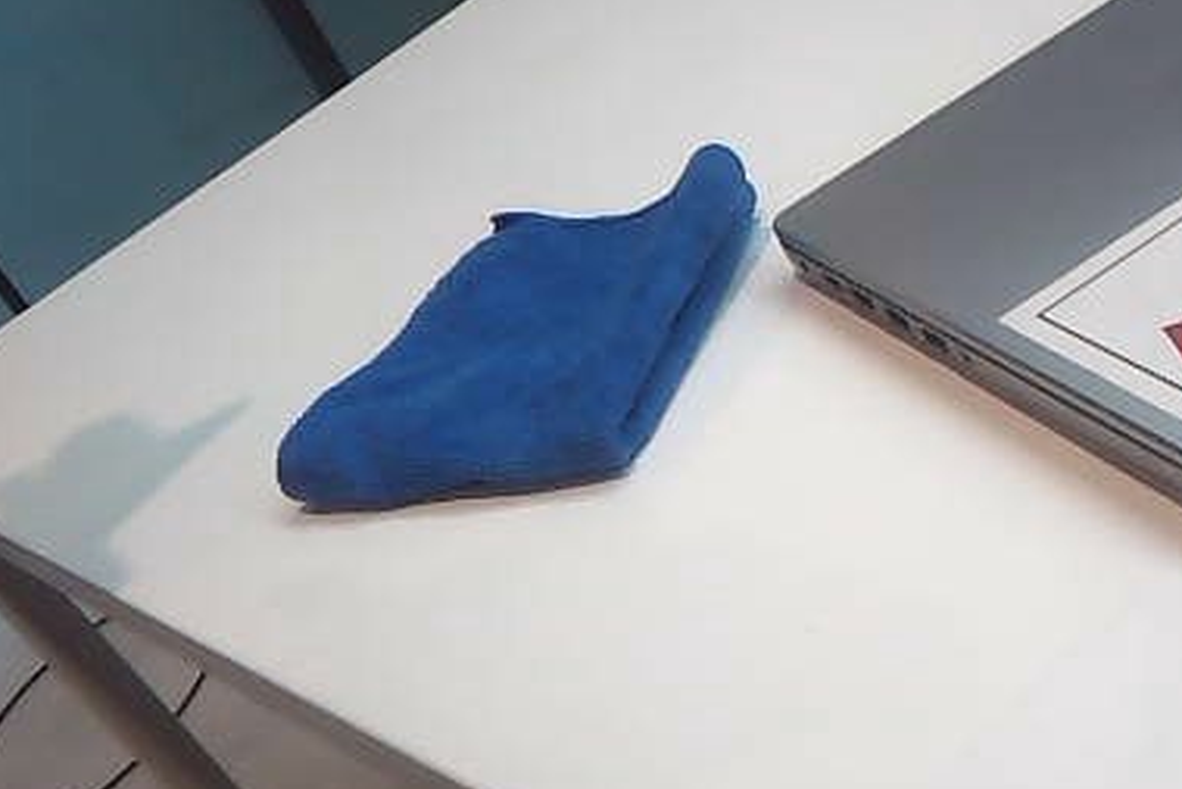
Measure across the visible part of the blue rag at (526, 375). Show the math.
Real size ≈ 16.4 cm
Opposite edges: (400, 504), (737, 162)
Apparent size = sqrt((737 - 400)^2 + (504 - 162)^2) = 480 px
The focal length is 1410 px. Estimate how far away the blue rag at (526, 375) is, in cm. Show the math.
Distance from the camera = focal length * real size / apparent size = 1410 * 16.4 / 480 = 48.2 cm
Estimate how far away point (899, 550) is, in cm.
34.4
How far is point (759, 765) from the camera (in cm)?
30.6
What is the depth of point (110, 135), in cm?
271.1
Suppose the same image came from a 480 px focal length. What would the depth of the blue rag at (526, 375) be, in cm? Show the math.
Distance from the camera = focal length * real size / apparent size = 480 * 16.4 / 480 = 16.4 cm
